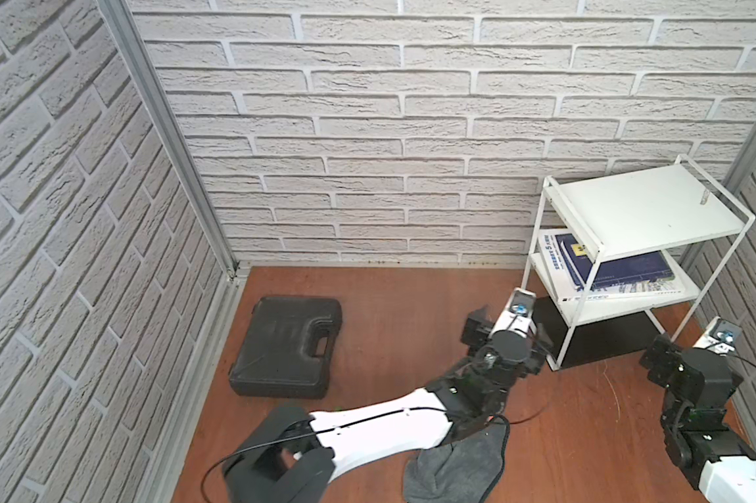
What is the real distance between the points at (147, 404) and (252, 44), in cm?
70.2
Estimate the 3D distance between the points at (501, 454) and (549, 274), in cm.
36.9
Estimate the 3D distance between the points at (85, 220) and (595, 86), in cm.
91.4
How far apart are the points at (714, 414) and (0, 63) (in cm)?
101.2
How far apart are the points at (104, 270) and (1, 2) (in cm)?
37.2
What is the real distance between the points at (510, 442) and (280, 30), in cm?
86.4
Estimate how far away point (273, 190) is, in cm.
109.6
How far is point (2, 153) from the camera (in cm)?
59.4
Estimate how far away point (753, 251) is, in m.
1.005
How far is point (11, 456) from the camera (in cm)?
62.2
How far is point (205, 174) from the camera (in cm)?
105.5
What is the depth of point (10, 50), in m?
0.602
